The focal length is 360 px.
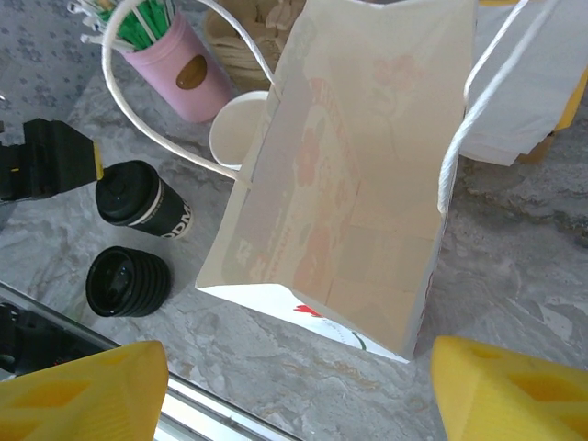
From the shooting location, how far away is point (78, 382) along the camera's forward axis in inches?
2.77

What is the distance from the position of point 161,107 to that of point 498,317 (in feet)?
2.036

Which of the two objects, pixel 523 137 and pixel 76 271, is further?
pixel 76 271

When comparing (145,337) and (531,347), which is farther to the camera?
(145,337)

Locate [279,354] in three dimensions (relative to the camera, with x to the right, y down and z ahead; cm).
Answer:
(-1.9, 15.9, 42.8)

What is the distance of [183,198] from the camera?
0.525 m

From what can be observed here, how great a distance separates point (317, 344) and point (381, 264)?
0.395 feet

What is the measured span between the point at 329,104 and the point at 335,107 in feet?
0.054

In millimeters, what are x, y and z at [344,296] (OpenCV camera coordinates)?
(59, 90, 427)

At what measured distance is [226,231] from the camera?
0.202 metres

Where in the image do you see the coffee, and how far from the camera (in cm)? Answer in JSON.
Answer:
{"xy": [142, 204], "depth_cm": 43.3}

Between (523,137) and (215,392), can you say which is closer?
(523,137)

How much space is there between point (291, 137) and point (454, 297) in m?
0.265

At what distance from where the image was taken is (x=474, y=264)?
395mm

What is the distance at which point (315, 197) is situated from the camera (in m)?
0.318

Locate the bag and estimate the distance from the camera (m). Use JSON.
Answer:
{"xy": [358, 175], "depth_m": 0.451}

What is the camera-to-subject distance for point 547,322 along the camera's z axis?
0.355 metres

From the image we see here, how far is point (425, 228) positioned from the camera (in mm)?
424

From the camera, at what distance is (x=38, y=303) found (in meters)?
0.582
